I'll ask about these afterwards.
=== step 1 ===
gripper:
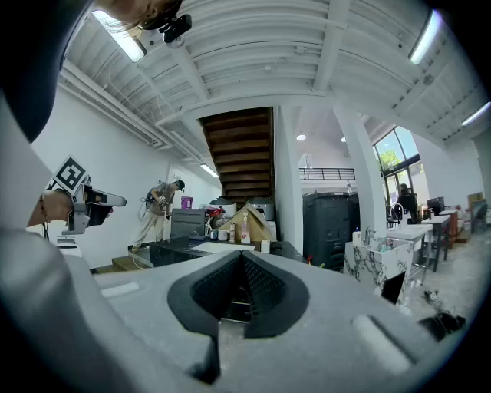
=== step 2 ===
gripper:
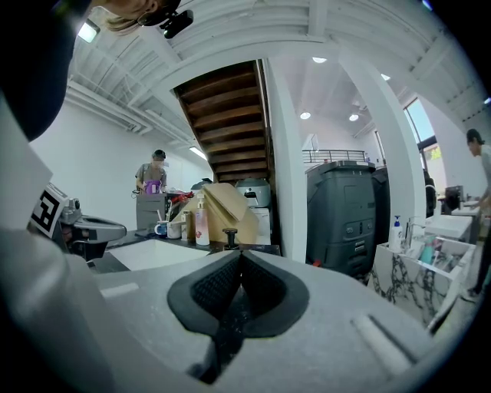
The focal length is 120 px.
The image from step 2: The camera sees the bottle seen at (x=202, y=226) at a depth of 54 cm.
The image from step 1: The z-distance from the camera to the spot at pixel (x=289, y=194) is 137 cm.
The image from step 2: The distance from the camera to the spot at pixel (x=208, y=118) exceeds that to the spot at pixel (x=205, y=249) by 118 cm.
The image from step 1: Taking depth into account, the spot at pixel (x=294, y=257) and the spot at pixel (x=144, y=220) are 246 cm apart.
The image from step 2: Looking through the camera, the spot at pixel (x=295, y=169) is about 72 cm away.
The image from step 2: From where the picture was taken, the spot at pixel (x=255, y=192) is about 157 cm away.
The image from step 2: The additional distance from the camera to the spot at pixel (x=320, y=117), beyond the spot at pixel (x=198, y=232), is 408 cm.
